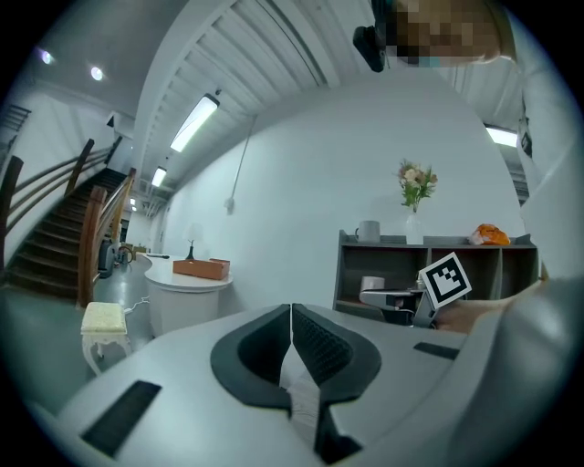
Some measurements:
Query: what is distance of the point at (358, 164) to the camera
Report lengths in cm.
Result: 64.8 cm
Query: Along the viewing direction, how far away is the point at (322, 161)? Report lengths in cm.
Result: 77.1 cm
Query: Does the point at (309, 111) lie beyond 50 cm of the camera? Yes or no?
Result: yes
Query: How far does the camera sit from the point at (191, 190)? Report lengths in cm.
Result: 211.3 cm
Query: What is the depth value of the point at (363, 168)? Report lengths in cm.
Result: 63.0 cm
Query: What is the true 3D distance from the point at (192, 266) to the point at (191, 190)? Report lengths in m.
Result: 2.245 m
